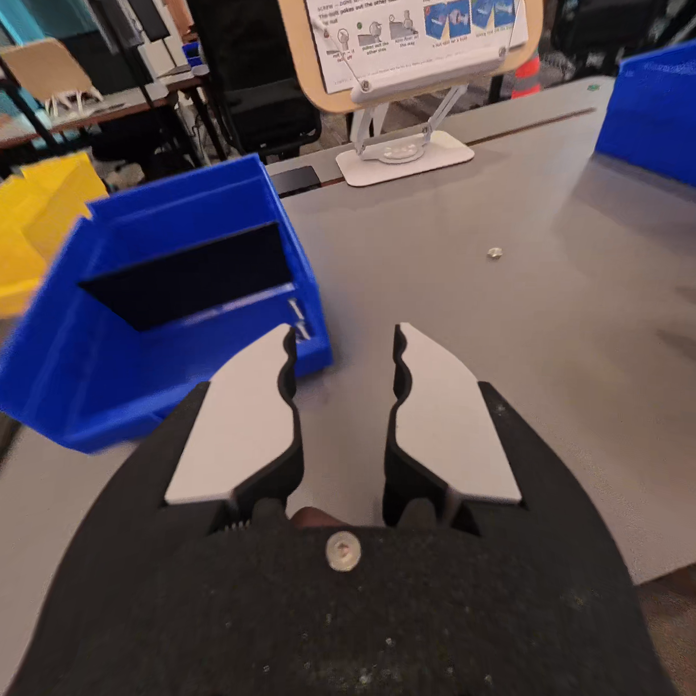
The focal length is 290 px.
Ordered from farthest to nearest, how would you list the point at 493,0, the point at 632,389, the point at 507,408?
the point at 493,0 → the point at 632,389 → the point at 507,408

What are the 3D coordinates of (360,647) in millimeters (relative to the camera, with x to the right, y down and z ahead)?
(2, 40, 39)

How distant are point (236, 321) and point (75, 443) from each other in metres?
0.170

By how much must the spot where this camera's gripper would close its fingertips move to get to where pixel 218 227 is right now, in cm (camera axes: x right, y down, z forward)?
(-17.6, -15.6, 25.7)

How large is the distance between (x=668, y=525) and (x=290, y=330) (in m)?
0.240

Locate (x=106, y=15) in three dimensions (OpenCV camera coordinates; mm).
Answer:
(-1034, -1426, 1250)

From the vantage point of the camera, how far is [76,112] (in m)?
1.778

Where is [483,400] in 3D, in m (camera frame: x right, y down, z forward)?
(0.039, 0.015, 0.085)

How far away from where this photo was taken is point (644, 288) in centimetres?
27.4

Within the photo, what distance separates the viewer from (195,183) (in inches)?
14.33

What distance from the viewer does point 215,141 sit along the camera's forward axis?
2.148 meters

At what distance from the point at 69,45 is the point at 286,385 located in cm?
332.0

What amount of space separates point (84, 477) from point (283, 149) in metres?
1.886

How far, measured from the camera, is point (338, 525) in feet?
0.635

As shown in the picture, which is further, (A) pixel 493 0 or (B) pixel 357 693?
(A) pixel 493 0

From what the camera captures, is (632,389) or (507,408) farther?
(632,389)

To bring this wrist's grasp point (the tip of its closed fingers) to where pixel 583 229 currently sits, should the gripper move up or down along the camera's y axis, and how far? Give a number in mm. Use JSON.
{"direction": "up", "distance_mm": 128}

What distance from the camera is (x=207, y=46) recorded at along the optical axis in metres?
1.266

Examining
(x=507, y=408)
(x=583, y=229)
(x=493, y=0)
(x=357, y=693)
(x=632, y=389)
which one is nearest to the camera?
(x=357, y=693)

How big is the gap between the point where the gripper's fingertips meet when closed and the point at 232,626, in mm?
114

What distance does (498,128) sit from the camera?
1.833 ft

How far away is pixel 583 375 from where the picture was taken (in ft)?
0.757

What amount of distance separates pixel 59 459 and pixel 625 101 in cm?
76.4

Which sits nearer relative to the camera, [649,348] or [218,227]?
[649,348]

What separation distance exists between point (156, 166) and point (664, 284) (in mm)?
2571

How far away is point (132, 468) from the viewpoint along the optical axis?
0.218ft

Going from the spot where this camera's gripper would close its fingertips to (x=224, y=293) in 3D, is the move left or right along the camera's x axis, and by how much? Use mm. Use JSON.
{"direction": "left", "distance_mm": 140}
